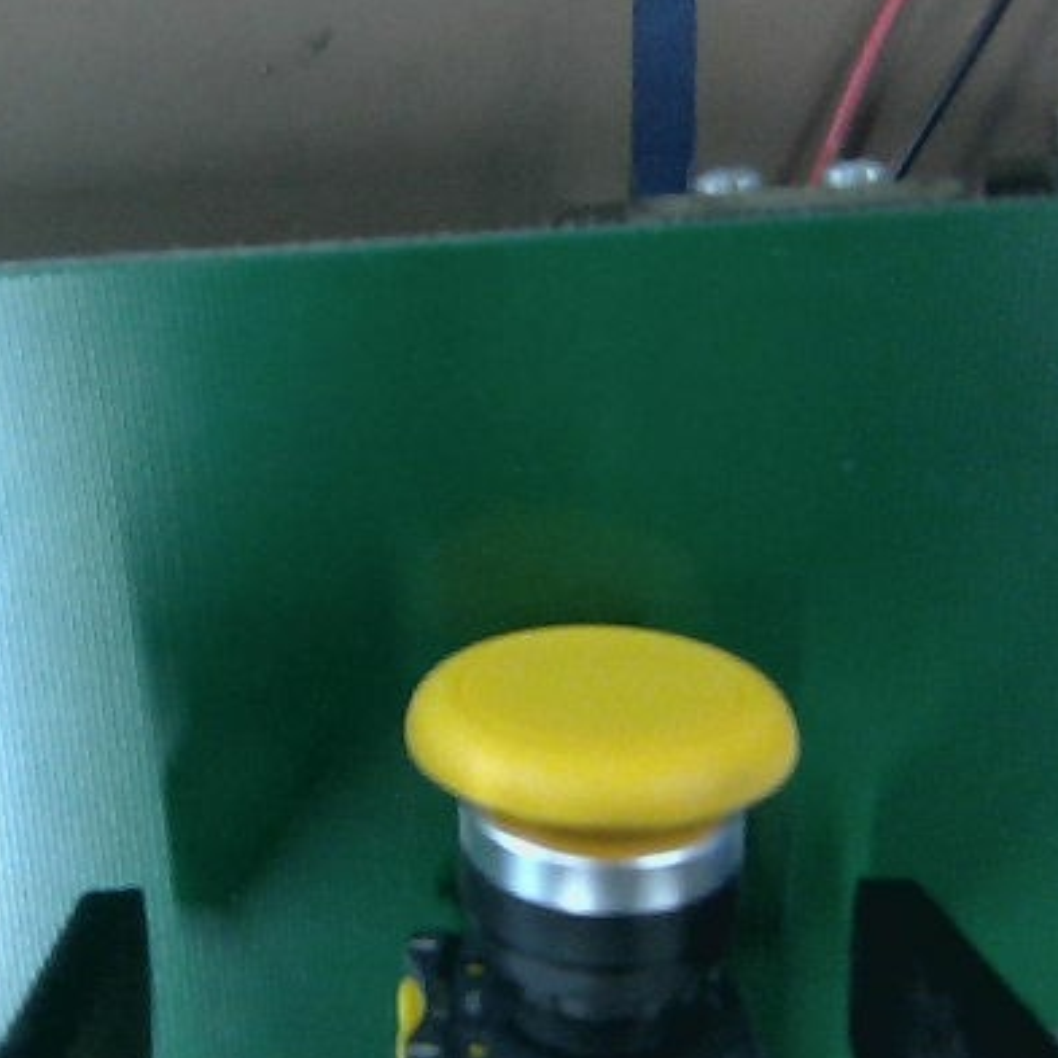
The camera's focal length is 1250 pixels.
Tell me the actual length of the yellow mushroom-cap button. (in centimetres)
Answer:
4.0 centimetres
